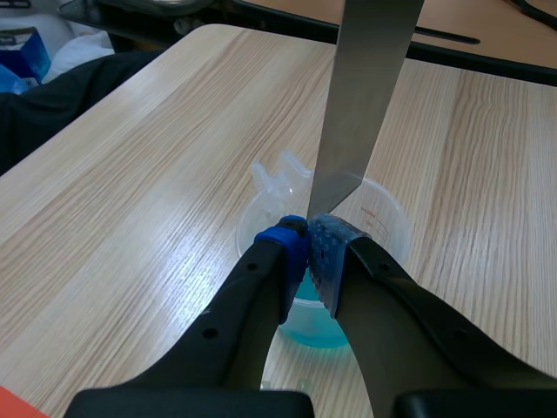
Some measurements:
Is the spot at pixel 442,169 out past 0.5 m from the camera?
No
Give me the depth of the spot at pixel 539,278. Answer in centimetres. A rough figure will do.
About 26 cm
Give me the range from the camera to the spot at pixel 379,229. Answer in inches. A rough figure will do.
About 8 in
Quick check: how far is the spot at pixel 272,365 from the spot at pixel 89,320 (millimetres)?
About 137 mm
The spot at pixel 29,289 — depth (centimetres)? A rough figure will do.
About 26 cm
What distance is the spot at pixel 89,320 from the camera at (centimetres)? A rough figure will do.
About 25 cm
